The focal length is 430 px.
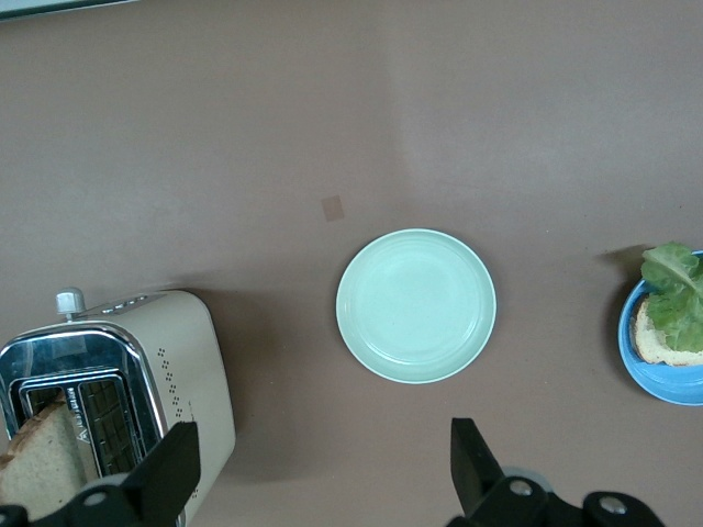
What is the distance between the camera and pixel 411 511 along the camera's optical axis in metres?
0.601

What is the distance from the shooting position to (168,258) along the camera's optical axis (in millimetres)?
563

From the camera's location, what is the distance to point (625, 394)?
561 mm

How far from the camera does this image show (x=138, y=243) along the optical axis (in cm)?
56.2

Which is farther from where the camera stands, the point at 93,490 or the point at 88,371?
the point at 88,371

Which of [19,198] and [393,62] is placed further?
[19,198]

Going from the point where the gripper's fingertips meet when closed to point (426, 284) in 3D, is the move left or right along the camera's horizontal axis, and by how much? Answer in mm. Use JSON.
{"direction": "right", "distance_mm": 102}

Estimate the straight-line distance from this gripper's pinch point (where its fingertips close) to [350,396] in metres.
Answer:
0.431

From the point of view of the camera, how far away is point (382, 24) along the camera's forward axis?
1.668 ft

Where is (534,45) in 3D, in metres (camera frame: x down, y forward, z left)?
(-0.266, 0.504, -0.214)

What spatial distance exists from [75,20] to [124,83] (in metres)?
0.094

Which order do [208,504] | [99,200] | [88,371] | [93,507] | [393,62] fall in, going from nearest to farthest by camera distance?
[93,507]
[88,371]
[393,62]
[99,200]
[208,504]

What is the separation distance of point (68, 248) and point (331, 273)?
35.6 centimetres

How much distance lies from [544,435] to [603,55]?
0.488 m

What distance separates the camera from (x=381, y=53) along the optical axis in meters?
0.513

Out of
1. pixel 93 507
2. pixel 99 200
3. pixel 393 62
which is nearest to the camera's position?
pixel 93 507

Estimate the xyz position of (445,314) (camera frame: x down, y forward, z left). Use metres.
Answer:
(0.060, 0.548, -0.116)

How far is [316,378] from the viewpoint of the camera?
1.897ft

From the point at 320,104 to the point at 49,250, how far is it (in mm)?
412

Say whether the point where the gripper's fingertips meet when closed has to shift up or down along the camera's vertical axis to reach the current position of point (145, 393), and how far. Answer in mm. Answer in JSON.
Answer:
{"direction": "down", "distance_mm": 56}

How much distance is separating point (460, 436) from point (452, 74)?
483 millimetres

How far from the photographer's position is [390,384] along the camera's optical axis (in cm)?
57.5

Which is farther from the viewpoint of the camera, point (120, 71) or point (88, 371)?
point (120, 71)

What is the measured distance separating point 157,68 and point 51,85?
141 mm

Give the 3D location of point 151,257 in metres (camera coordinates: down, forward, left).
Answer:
(-0.014, 0.564, 0.271)

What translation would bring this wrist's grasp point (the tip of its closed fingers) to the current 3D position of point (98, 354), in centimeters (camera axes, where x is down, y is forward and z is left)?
(1.8, 22.8, 22.8)

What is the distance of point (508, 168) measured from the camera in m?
0.526
